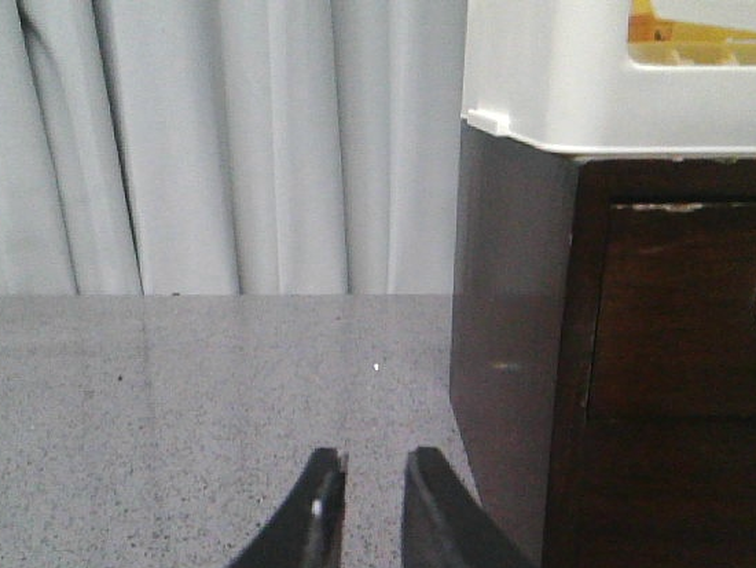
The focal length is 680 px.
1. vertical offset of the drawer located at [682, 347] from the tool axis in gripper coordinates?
You'd move 2.9 centimetres down.
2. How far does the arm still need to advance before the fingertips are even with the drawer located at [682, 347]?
Something like 12.4 centimetres.
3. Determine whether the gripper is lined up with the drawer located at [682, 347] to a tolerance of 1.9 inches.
No.
